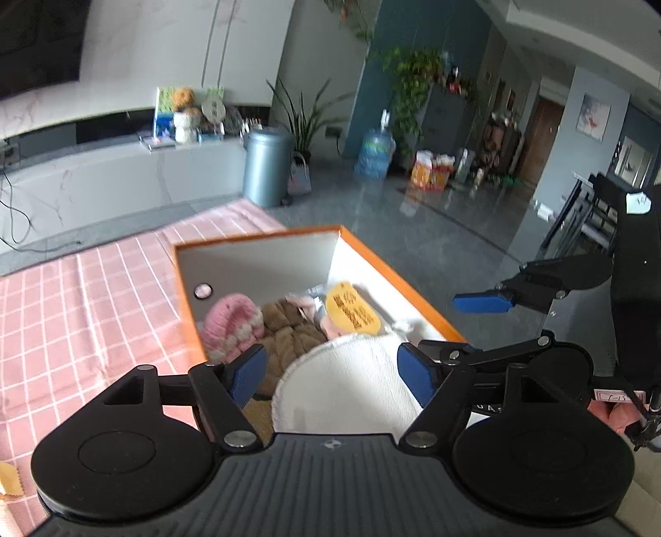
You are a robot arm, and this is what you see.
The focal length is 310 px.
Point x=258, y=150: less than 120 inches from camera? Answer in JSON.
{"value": true}
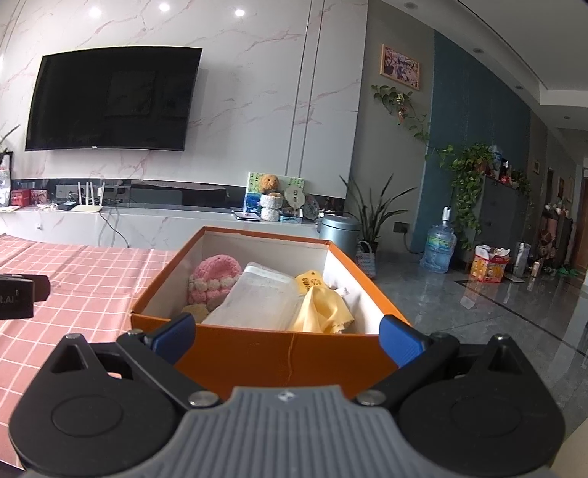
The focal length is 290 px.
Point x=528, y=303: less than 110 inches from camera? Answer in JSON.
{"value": true}
